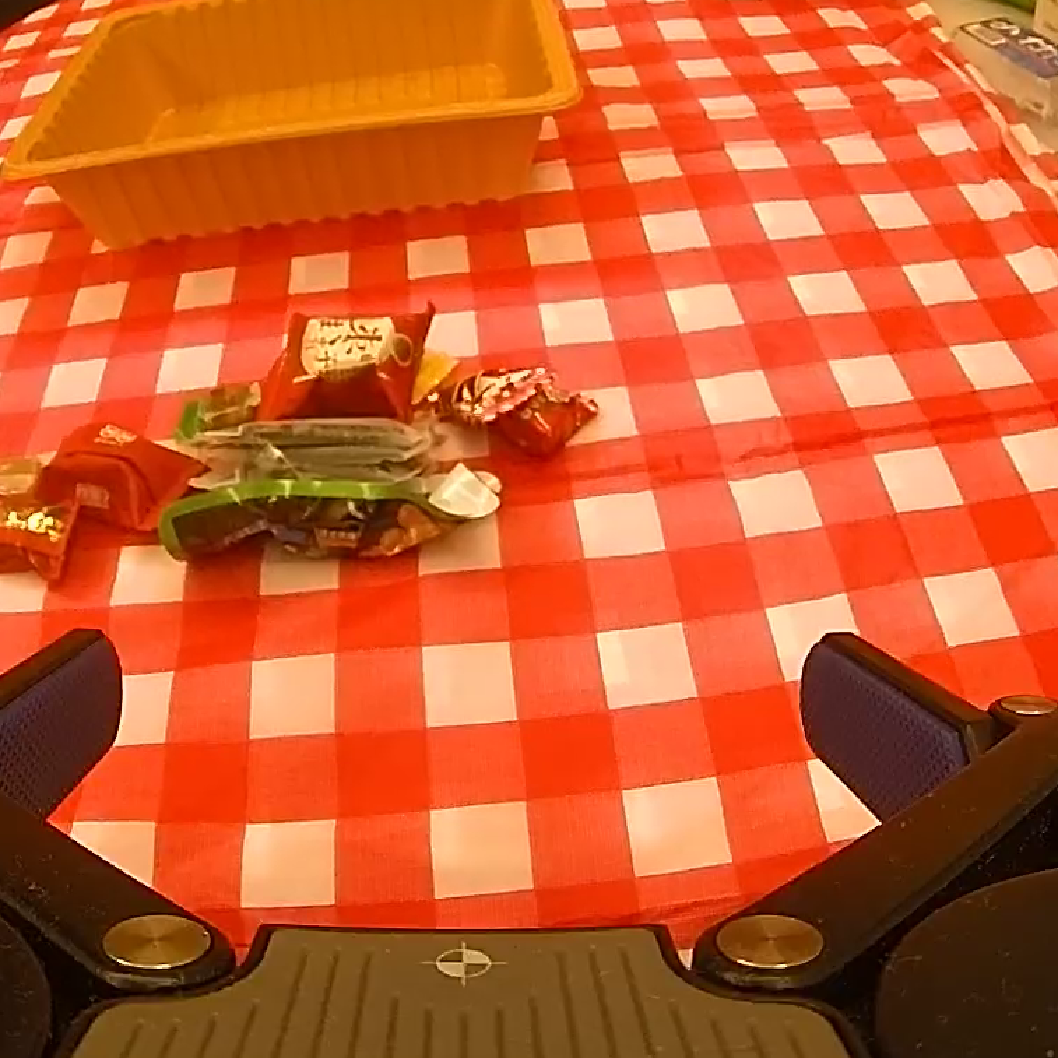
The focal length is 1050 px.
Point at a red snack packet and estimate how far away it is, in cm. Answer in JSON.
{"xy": [336, 365], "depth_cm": 37.4}
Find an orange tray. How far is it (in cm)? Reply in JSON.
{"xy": [359, 56], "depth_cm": 60.8}
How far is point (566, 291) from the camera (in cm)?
44.7
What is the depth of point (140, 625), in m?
0.34
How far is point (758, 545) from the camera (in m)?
0.34
